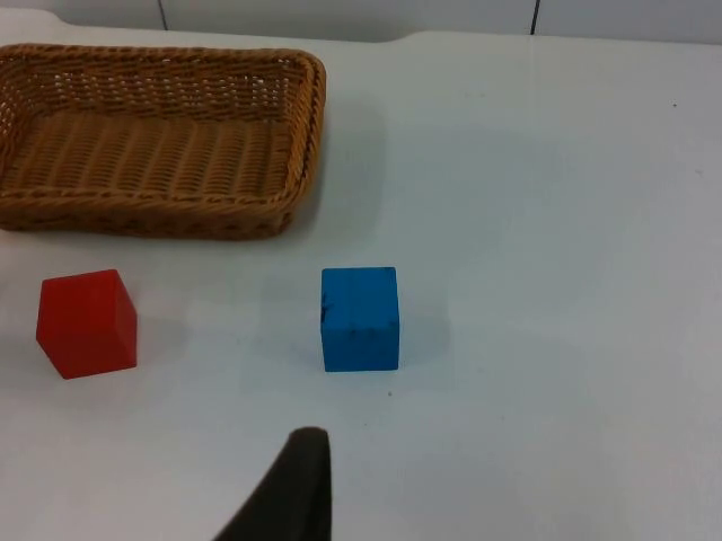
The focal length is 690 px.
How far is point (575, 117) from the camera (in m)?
0.631
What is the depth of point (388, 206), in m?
0.561
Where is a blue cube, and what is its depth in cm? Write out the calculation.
Location: (359, 319)
Edge pixels: (360, 267), (360, 371)
Size in pixels = 371 − 267 = 104 px
Real size ≈ 6.9 cm
Depth = focal length × real size ÷ size in pixels = 690 × 6.9 ÷ 104 = 45.8 cm
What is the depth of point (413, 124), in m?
0.630
